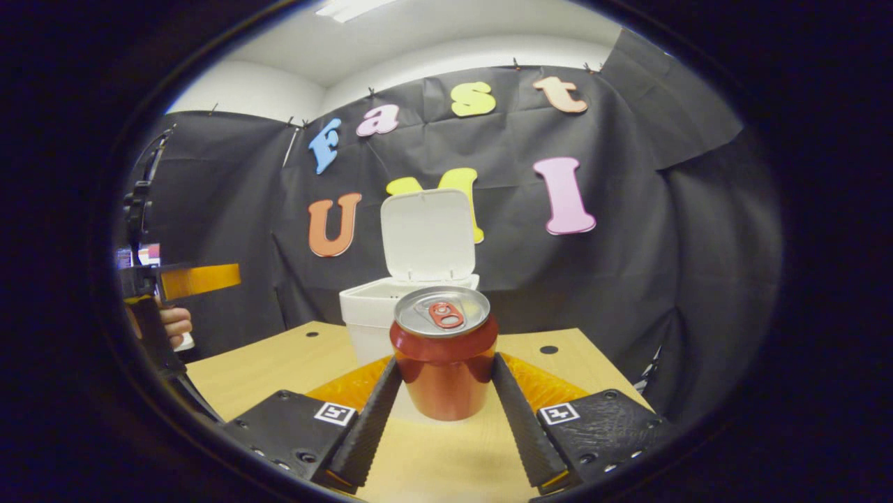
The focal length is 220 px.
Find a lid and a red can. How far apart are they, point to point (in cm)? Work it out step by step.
Lid: pixel (426, 215), depth ≈ 43.9 cm
Red can: pixel (444, 329), depth ≈ 10.5 cm
Difference across the image ≈ 14.5 cm
Depth difference = 43.9 - 10.5 = 33.4 cm
Total distance = sqrt(difference across the image^2 + depth difference^2) = sqrt(14.5^2 + 33.4^2) = 36.4 cm
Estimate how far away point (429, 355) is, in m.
0.100
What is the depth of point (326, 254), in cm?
88.8
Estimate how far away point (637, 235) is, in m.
0.552
